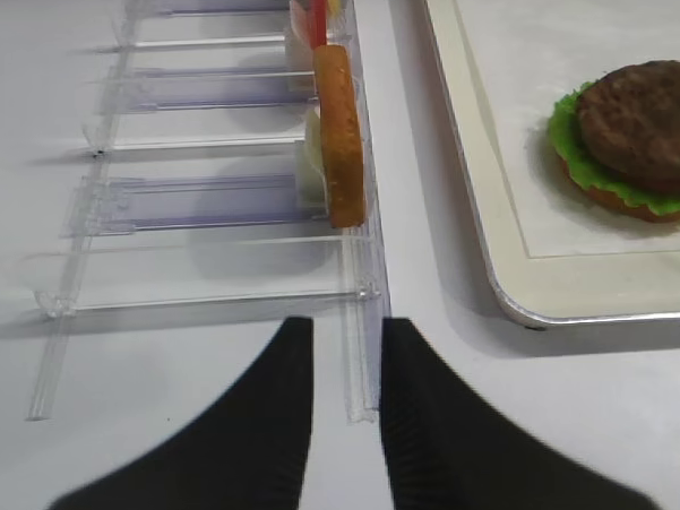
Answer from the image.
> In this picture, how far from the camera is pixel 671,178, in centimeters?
30.2 cm or so.
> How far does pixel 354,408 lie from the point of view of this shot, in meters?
Around 0.290 m.
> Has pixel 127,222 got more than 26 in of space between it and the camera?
no
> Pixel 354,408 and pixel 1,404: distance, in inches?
roughly 7.3 in
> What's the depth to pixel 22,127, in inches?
15.5 in, roughly.
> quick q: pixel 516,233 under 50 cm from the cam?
yes
